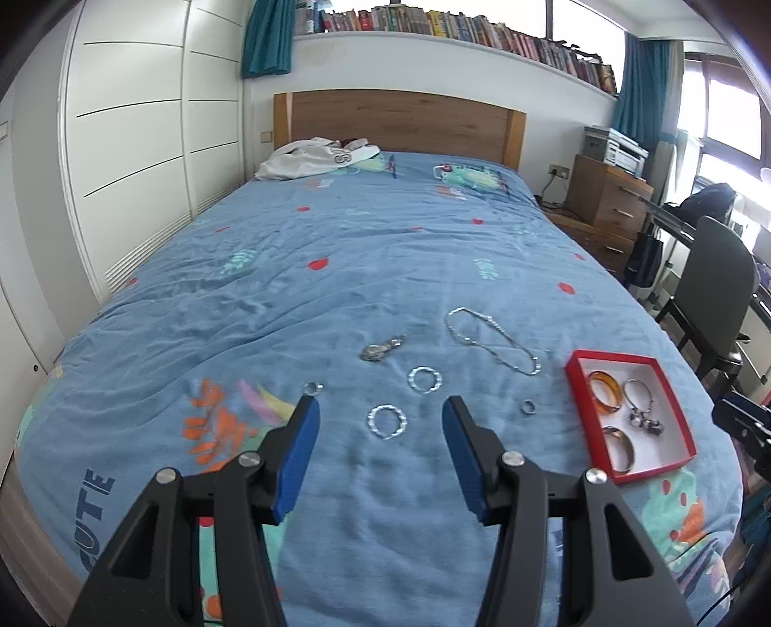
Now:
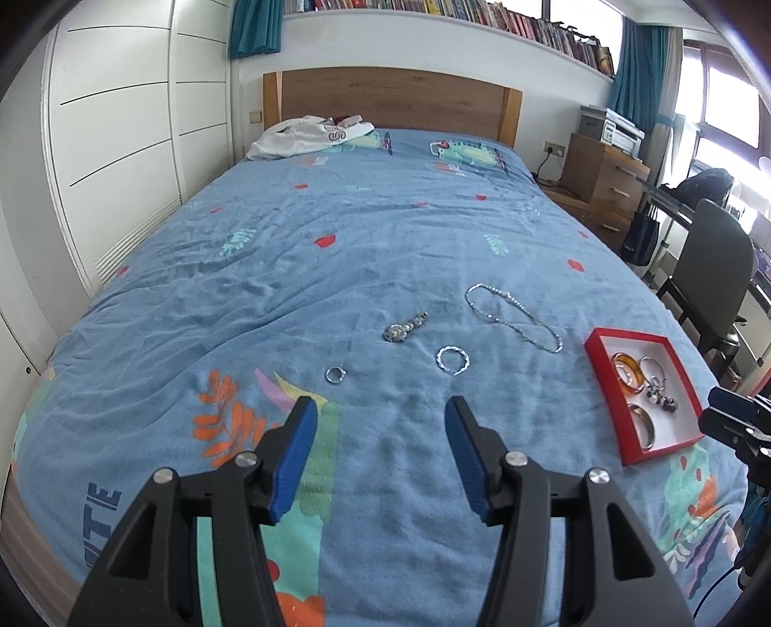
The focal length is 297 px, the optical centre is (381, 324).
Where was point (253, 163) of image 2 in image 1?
[261, 183]
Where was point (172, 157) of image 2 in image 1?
[183, 174]
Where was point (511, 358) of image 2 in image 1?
[482, 379]
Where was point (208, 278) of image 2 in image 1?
[208, 294]
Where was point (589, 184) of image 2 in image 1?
[593, 205]
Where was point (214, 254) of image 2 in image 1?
[215, 273]
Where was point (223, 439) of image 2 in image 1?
[209, 439]
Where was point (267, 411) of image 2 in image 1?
[248, 417]
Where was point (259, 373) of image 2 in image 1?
[244, 383]
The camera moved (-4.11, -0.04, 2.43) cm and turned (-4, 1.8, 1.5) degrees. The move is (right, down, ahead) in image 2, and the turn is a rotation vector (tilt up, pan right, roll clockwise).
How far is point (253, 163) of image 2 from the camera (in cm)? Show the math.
Match in image 1: (261, 183)
Lens distortion: too large to triangulate
Depth ≈ 106.6 cm
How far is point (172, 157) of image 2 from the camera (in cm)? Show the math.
Match in image 1: (183, 174)
Lens distortion: too large to triangulate
Depth ≈ 95.6 cm
